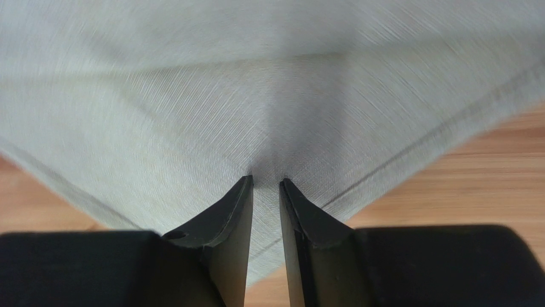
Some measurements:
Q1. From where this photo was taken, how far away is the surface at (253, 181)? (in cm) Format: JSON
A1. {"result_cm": 16}

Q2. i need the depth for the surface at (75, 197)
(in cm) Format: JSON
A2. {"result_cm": 19}

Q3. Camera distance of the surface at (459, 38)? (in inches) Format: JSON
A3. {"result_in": 4}

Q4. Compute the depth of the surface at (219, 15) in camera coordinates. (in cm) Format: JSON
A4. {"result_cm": 12}

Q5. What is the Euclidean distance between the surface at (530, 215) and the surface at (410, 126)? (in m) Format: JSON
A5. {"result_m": 0.08}

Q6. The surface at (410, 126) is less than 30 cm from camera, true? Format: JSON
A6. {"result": true}

